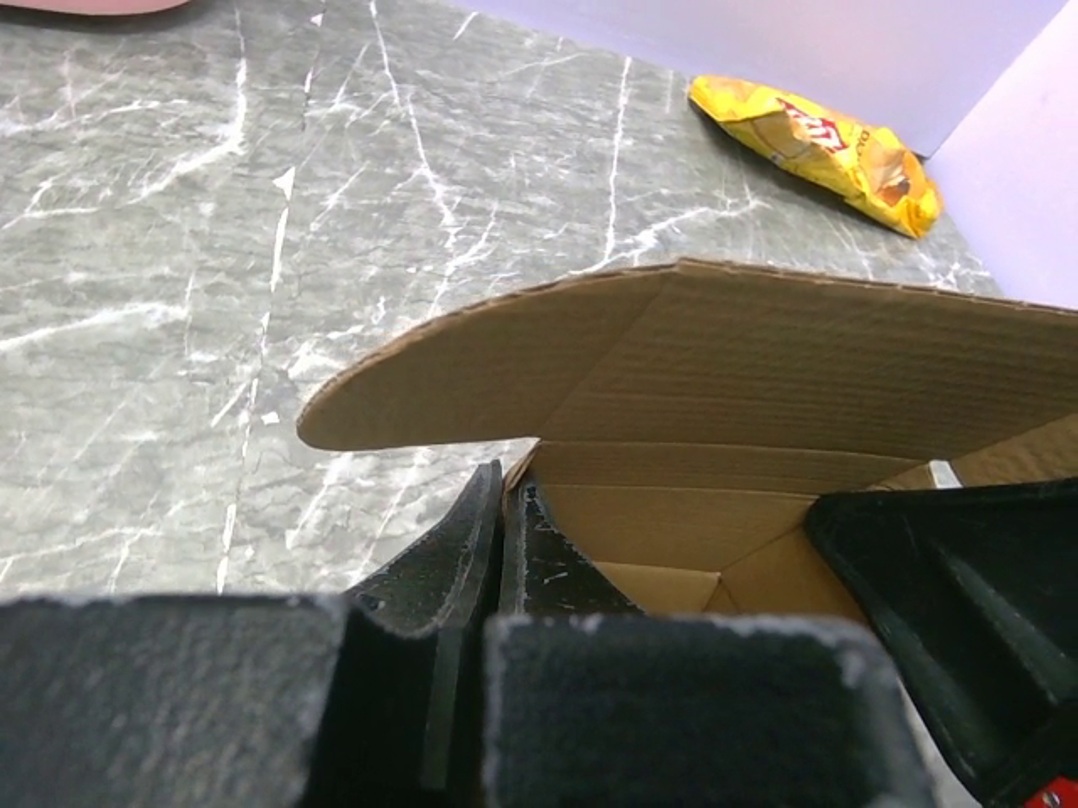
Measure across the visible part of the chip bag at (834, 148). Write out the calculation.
Real span ≈ 24.0 cm
Edge pixels: (702, 76), (940, 206)
Apparent span = √((940 - 702)² + (206 - 76)²) = 271 px
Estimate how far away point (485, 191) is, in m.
0.42
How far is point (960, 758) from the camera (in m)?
0.13
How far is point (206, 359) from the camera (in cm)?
28.8
